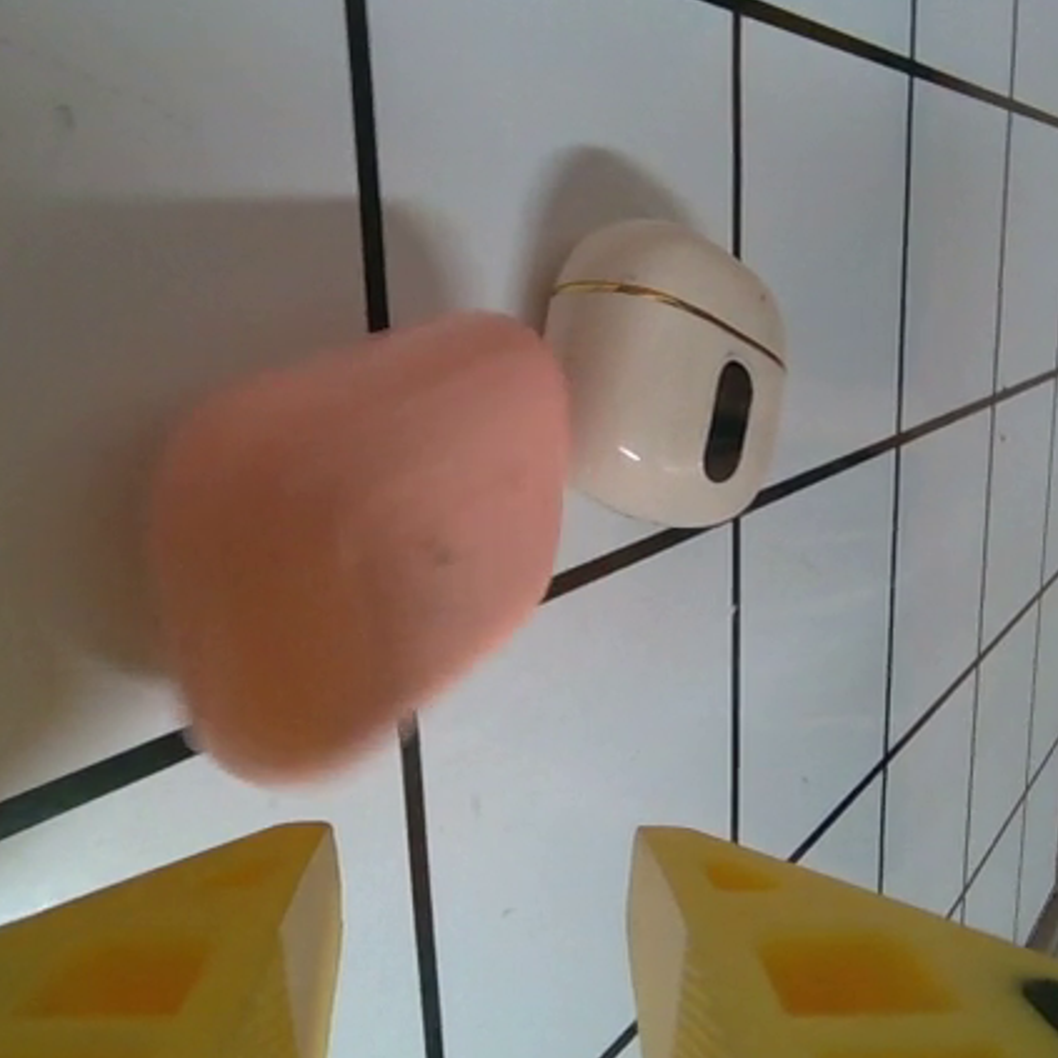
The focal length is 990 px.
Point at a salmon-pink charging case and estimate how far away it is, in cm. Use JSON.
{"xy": [358, 501], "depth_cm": 9.5}
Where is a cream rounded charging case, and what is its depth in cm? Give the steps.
Position in the image: (664, 333)
Opposite edges: (665, 223), (665, 523)
Span in the image = 523 - 223 = 300 px
Physical span ≈ 4.6 cm
Distance from the camera = focal length * physical span / span in the image = 990 * 4.6 / 300 = 15.2 cm
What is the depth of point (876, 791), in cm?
30.2
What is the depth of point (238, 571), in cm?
9.8
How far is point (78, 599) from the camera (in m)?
0.102
